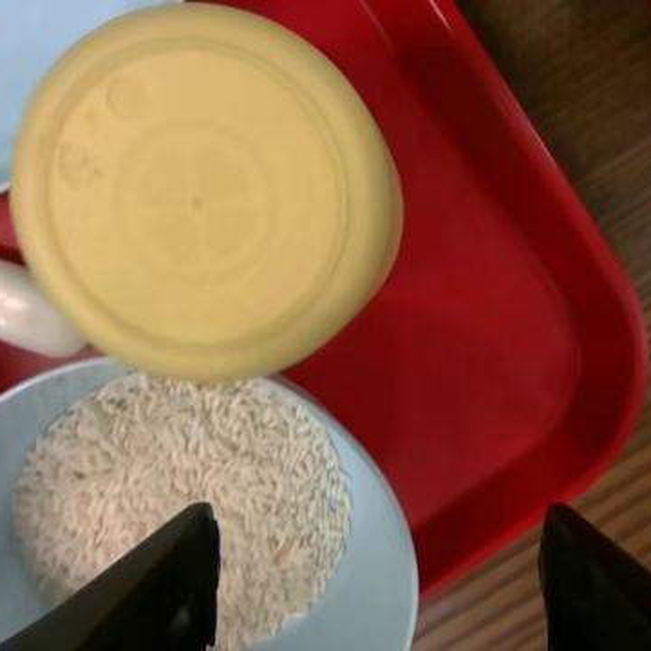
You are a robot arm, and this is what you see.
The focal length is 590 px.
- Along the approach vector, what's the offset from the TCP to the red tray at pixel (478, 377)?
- ~8.5 cm
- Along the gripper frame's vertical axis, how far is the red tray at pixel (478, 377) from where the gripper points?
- 2.1 cm down
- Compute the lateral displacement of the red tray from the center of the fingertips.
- 2.9 cm right
